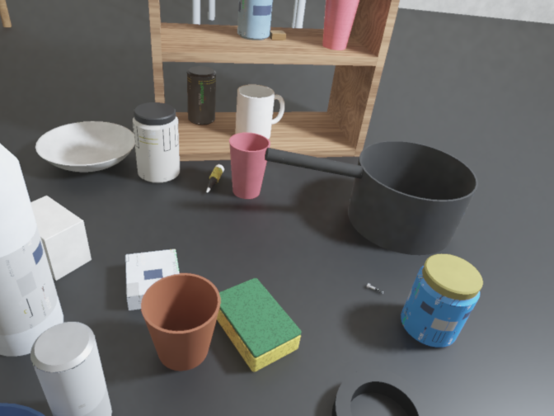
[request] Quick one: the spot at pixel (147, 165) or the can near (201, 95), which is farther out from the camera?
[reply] The can near (201, 95)
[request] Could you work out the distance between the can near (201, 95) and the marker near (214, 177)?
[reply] ~24.1 centimetres
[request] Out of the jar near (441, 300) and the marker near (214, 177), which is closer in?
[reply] The jar
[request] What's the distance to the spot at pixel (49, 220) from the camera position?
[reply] ~59.1 centimetres
